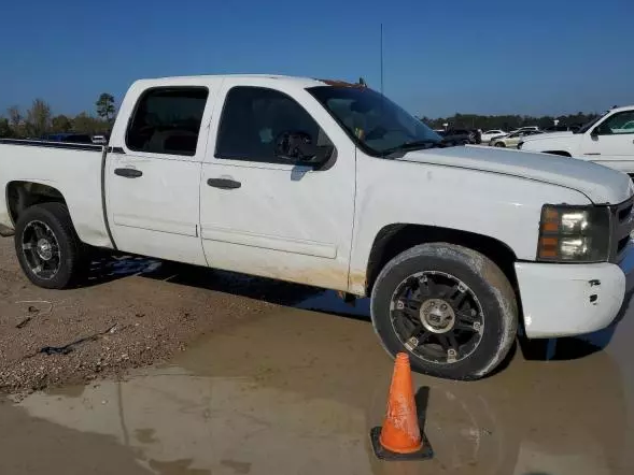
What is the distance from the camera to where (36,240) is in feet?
20.2

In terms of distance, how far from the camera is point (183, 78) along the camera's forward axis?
17.1ft

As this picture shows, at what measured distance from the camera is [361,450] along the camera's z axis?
3.23 m

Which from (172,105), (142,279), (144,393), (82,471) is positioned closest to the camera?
(82,471)

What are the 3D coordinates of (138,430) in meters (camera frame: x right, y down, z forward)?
(-0.98, 1.06, 3.44)

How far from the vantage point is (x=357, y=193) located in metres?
4.17

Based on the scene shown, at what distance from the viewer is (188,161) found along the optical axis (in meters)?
4.86

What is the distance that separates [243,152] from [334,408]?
2016mm

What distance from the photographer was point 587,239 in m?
3.64

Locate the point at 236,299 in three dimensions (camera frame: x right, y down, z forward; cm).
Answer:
(-76, 59, 595)

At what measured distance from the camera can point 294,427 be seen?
3.49 m

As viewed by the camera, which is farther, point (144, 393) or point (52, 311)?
point (52, 311)

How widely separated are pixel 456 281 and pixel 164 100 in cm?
292

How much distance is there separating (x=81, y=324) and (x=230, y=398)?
1.89 meters

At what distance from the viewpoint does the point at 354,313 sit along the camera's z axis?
5579 mm

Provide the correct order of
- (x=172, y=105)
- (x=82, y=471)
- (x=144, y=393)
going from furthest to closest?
1. (x=172, y=105)
2. (x=144, y=393)
3. (x=82, y=471)

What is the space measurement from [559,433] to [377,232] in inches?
62.8

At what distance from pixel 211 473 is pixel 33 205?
4100 mm

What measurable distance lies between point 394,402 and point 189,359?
1859 millimetres

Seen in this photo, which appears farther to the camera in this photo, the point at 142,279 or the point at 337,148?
the point at 142,279

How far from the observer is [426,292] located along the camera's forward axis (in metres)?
4.01

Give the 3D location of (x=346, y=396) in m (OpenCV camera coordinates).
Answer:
(0.18, 0.98, 3.90)

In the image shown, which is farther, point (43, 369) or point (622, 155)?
point (622, 155)
